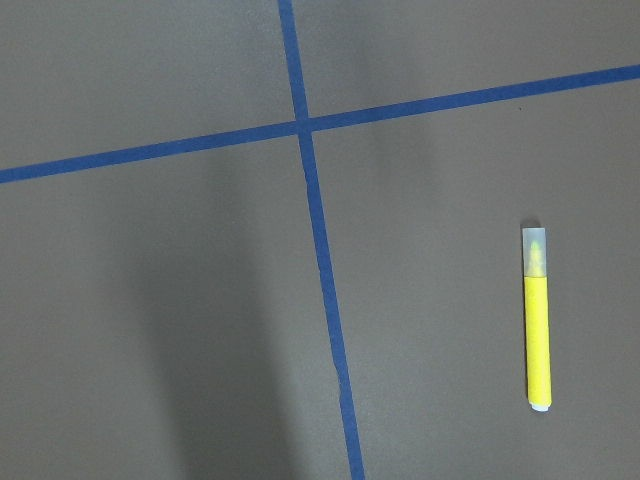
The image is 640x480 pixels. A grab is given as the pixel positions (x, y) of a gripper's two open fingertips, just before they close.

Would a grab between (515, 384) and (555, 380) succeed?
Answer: No

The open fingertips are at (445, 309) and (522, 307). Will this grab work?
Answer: No

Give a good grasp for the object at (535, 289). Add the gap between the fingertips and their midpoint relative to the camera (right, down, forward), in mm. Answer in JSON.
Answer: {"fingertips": [[514, 320], [554, 318]], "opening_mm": 30, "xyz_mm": [161, 61, 346]}

